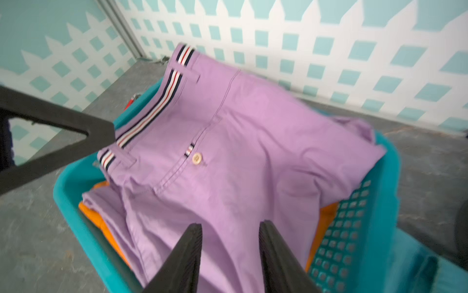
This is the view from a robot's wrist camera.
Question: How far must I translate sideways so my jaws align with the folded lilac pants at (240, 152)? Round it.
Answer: 1 centimeter to the right

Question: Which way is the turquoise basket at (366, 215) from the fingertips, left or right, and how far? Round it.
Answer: 12 centimeters to the right

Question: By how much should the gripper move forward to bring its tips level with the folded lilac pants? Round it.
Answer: about 12 centimeters

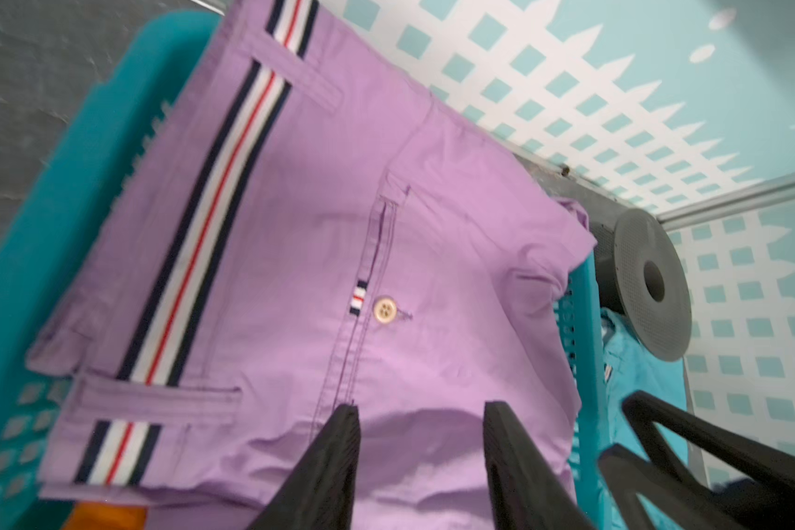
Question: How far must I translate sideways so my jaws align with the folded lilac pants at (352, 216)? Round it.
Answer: 4 centimeters to the left

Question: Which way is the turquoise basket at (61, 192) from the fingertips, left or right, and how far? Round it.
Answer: 14 centimeters to the left

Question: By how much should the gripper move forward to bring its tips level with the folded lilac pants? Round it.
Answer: about 12 centimeters

